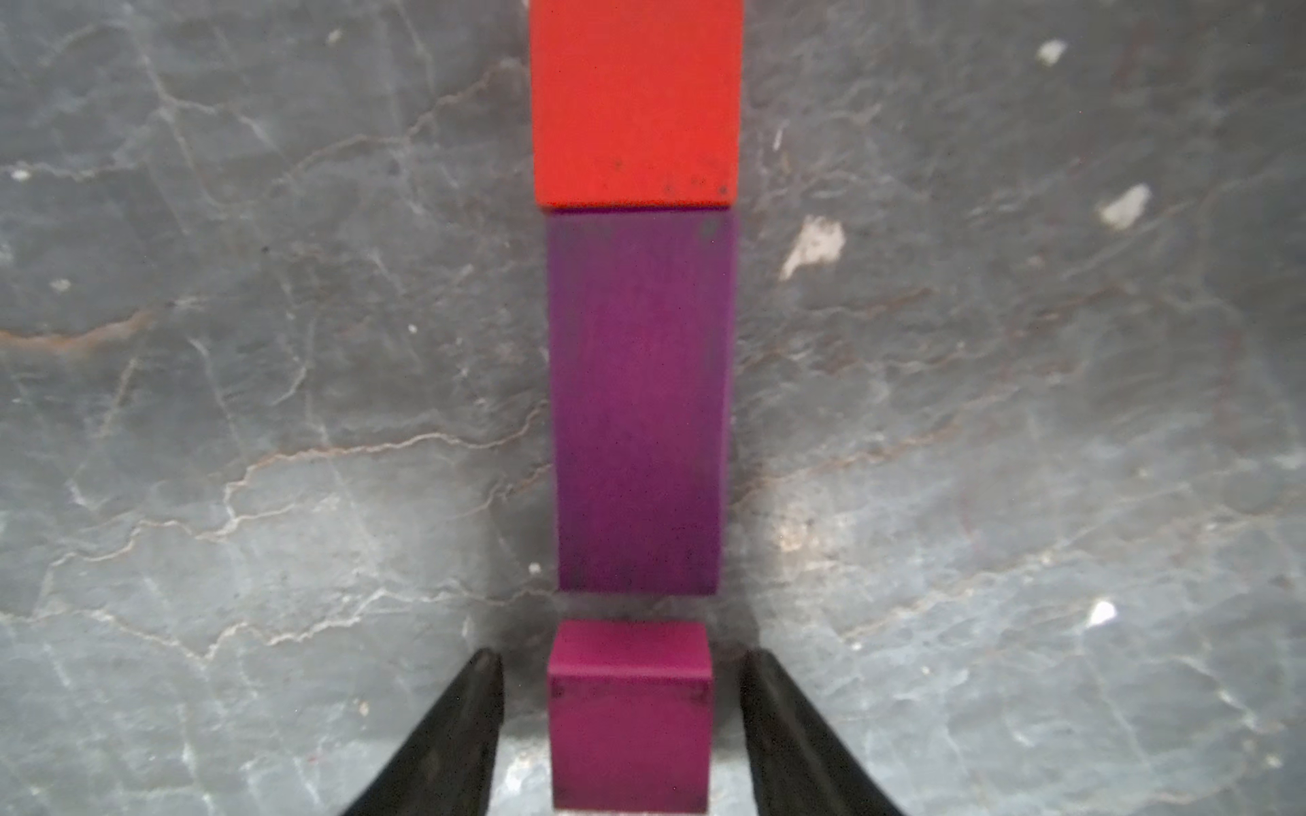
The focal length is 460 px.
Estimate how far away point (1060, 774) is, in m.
0.098
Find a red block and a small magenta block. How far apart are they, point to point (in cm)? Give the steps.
Red block: at (635, 98), depth: about 6.3 cm
Small magenta block: at (629, 714), depth: about 8.1 cm
Gap in the image plane: about 9.0 cm
Depth gap = 8.1 - 6.3 = 1.8 cm
Distance = sqrt(gap in the image plane^2 + depth gap^2) = sqrt(9.0^2 + 1.8^2) = 9.2 cm
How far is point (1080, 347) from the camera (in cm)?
8.2
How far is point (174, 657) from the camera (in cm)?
10.1
